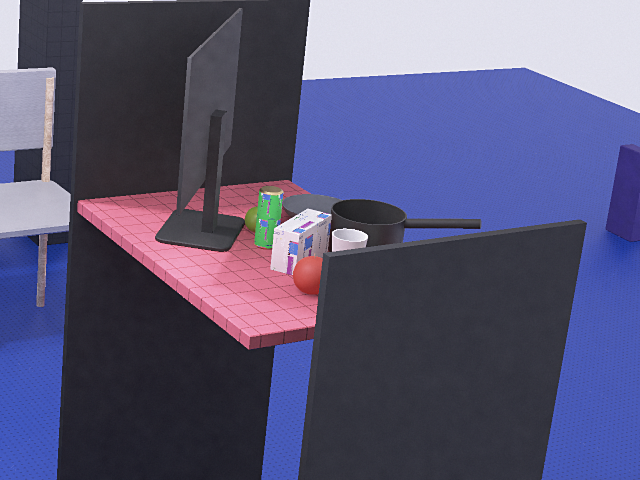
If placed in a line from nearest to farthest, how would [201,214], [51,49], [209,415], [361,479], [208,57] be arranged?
[361,479] → [208,57] → [201,214] → [209,415] → [51,49]

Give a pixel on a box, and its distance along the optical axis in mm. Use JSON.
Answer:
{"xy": [300, 239], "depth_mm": 3141}

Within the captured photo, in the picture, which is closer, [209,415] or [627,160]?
[209,415]

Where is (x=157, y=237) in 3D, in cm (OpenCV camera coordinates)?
(-35.7, -0.5, 326.7)

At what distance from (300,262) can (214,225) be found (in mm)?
356

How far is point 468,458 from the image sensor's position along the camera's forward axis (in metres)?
2.936

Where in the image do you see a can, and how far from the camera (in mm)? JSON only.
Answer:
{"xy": [268, 216], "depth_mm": 3262}

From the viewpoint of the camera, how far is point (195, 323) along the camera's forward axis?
148.63 inches

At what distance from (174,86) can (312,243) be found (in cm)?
57.3

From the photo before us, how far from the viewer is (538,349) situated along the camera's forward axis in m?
2.936

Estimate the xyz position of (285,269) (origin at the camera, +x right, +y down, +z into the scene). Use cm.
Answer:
(-7.3, 6.3, 316.7)

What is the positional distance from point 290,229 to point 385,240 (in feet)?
0.764

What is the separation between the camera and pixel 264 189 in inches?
128.39

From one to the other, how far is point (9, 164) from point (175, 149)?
10.553 ft

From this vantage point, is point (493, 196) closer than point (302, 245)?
No

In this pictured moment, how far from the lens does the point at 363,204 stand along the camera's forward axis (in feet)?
11.136

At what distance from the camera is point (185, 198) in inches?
121.93

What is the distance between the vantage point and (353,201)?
3385 mm

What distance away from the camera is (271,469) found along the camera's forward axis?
14.052 feet
